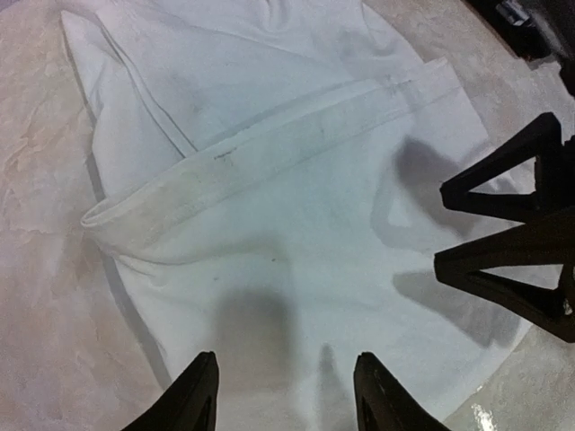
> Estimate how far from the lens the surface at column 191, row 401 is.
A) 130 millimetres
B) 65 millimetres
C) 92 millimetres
B)
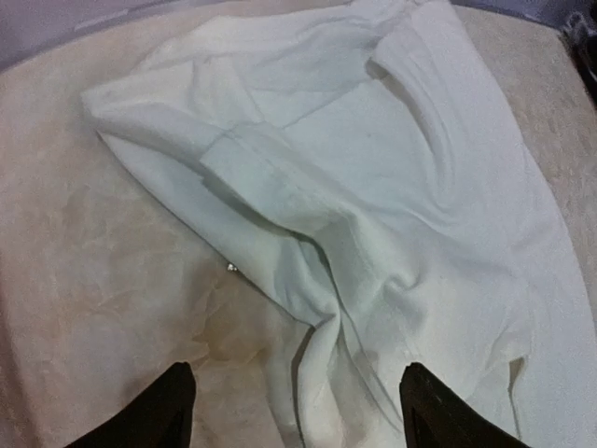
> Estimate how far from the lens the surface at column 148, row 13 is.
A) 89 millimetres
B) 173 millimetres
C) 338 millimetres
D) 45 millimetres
B)
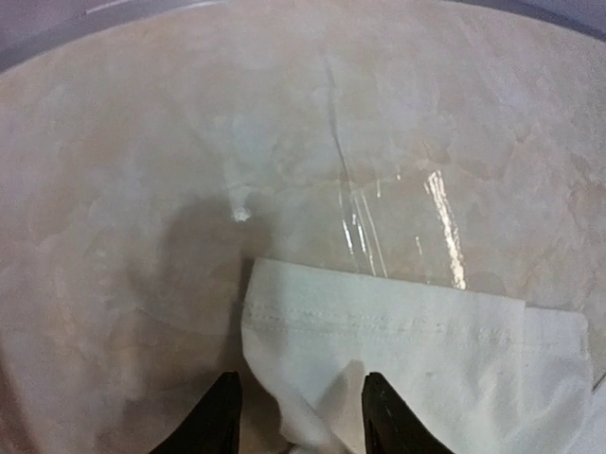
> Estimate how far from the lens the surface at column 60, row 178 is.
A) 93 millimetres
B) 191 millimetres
A)
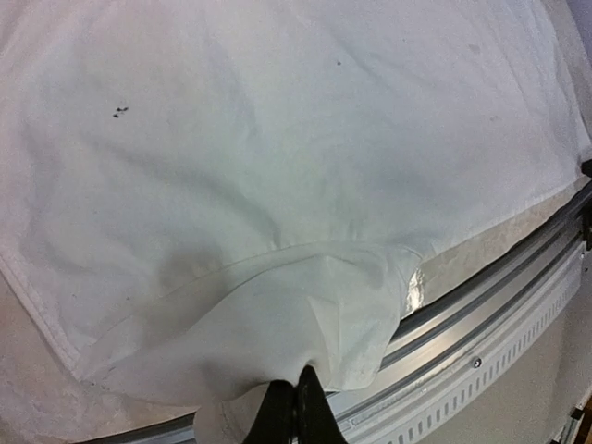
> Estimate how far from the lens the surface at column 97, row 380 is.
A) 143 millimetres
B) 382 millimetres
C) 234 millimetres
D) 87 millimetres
A)
